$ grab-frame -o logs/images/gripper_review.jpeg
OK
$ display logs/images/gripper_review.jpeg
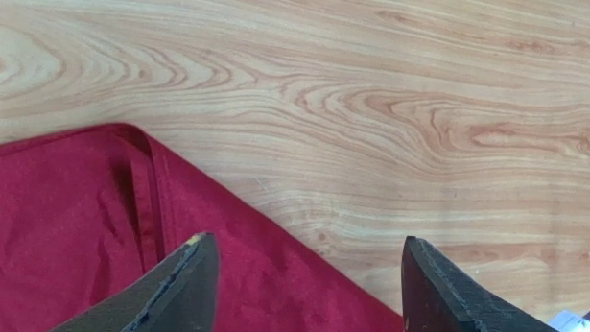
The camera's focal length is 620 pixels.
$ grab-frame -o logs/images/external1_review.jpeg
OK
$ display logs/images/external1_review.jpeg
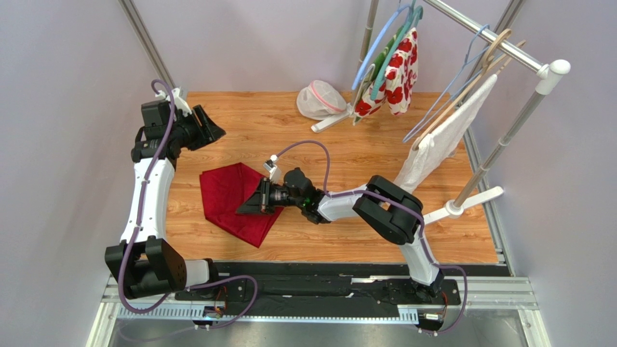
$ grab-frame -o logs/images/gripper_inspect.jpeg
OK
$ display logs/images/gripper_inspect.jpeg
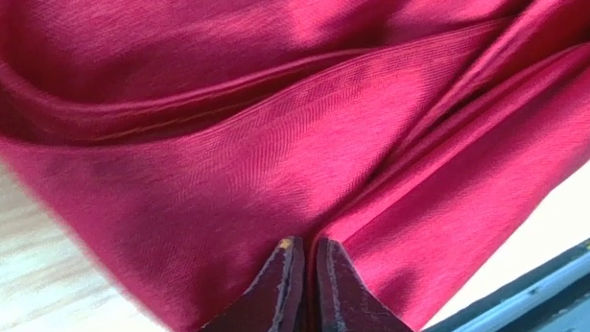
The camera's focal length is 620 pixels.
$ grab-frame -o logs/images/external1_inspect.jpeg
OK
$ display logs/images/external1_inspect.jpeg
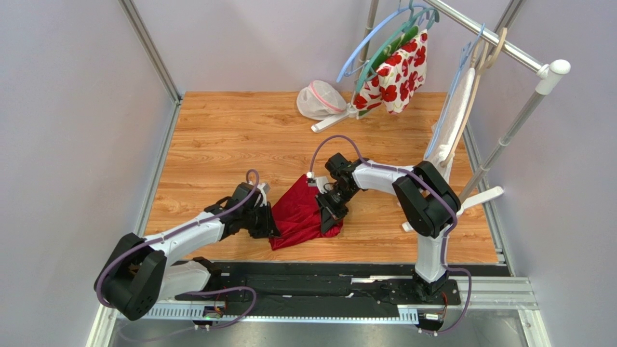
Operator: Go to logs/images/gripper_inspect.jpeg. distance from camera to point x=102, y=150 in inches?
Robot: 4.8
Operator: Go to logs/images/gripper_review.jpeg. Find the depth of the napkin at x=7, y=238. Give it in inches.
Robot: 13.2
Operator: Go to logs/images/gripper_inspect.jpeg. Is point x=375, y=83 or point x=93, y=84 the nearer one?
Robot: point x=93, y=84
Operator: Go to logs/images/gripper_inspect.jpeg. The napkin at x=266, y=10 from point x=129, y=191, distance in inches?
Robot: 1.8
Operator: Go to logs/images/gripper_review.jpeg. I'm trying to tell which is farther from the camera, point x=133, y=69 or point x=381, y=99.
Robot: point x=381, y=99
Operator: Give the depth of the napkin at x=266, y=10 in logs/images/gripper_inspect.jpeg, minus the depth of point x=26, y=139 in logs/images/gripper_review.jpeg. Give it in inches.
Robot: -8.4
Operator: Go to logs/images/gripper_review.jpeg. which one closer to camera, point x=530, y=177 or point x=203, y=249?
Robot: point x=203, y=249
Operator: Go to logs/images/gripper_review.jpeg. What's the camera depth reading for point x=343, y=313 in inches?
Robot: 17.0
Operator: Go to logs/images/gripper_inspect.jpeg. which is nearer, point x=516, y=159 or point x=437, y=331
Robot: point x=516, y=159
